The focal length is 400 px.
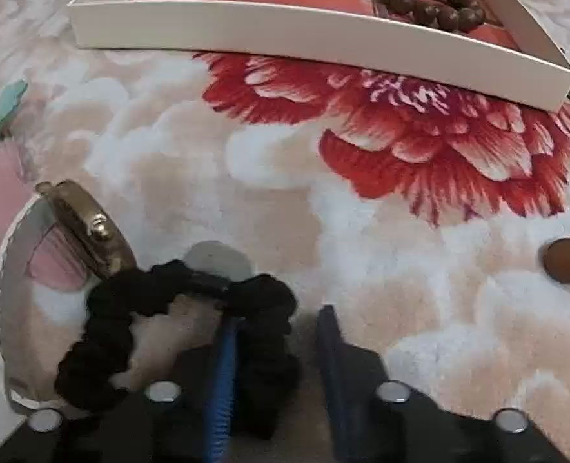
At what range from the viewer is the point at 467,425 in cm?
7.0

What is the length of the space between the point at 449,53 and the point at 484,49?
0.02m

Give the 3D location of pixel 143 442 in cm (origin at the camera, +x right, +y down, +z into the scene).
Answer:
(-2.6, 3.9, 6.3)

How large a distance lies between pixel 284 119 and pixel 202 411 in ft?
0.48

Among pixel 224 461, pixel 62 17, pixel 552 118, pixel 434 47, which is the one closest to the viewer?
pixel 224 461

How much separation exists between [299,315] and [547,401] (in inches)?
3.84

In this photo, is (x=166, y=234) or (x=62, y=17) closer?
(x=166, y=234)

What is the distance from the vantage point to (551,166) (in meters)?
0.19

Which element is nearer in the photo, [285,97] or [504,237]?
[504,237]

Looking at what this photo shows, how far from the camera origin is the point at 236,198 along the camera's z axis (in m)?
0.16

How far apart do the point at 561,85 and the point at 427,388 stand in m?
0.20

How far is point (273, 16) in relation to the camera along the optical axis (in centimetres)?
19.5

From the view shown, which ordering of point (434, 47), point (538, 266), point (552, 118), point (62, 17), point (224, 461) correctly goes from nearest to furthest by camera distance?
point (224, 461)
point (538, 266)
point (434, 47)
point (552, 118)
point (62, 17)

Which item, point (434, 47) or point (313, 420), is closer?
point (313, 420)

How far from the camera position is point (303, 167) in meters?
0.17

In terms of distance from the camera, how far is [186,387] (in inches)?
3.26

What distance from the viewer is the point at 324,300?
134mm

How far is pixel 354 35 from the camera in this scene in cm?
19.8

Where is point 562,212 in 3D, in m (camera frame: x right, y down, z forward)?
(0.141, -0.008, 0.166)

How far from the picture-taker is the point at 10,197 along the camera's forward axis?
13.9 cm

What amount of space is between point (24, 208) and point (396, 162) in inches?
6.16

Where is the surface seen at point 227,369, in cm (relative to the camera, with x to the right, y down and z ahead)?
(-1.4, 3.4, 9.3)

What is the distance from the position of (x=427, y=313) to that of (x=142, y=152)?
14.0 centimetres
